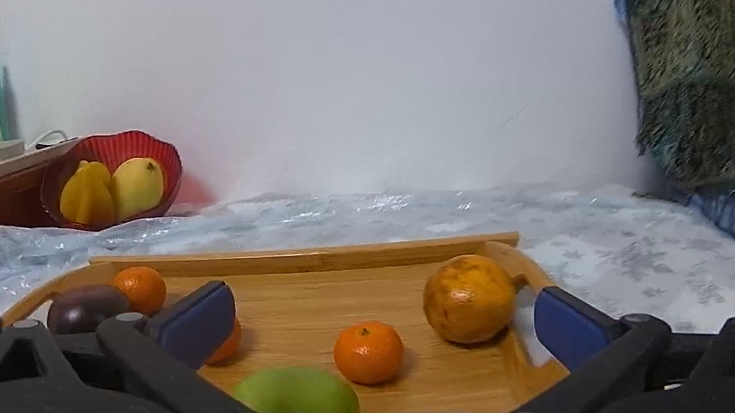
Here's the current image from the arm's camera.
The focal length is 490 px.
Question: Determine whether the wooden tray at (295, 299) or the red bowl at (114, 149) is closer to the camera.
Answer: It looks like the wooden tray is nearer.

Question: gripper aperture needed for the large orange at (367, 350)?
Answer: Probably around 3.6 cm.

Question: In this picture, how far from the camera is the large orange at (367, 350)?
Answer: Roughly 23.0 cm.

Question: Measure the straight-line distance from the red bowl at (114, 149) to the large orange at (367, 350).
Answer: I get 60.9 cm.

